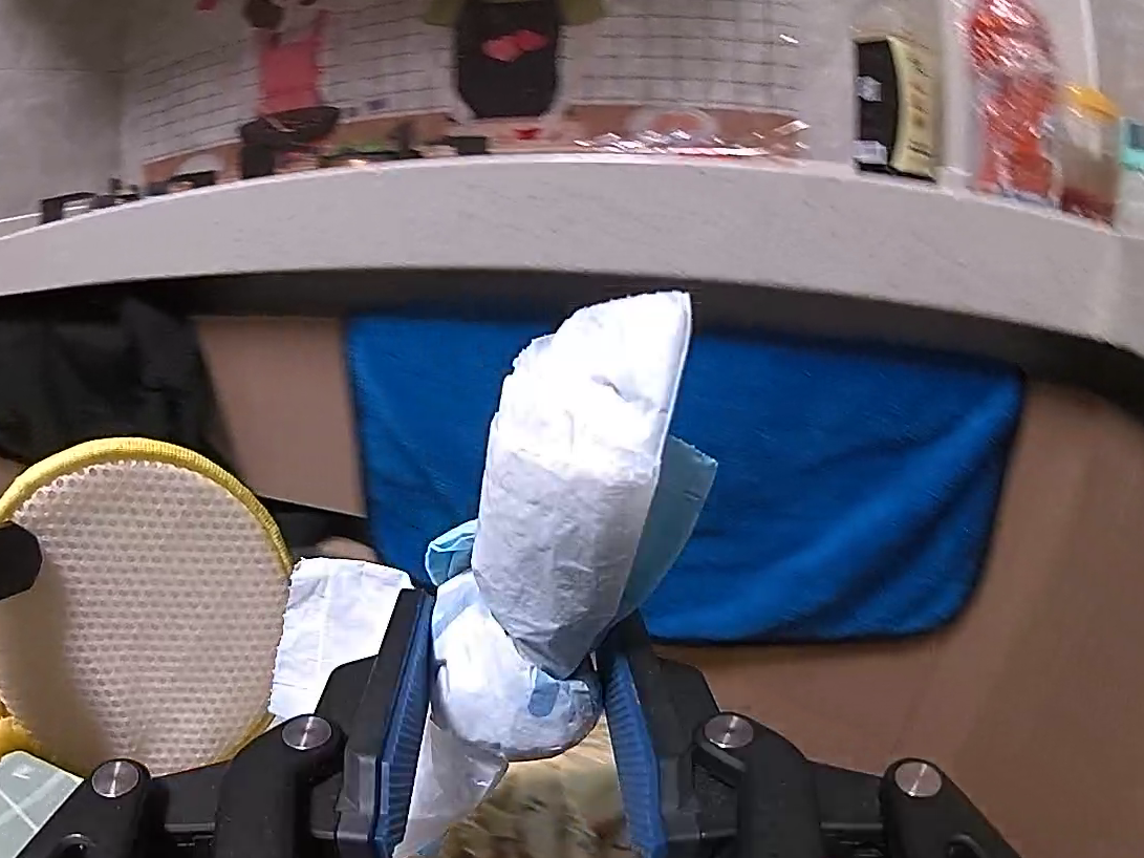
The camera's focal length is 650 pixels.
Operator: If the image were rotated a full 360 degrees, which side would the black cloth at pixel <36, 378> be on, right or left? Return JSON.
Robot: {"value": "left"}
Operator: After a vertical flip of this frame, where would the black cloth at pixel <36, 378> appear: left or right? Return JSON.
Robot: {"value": "left"}
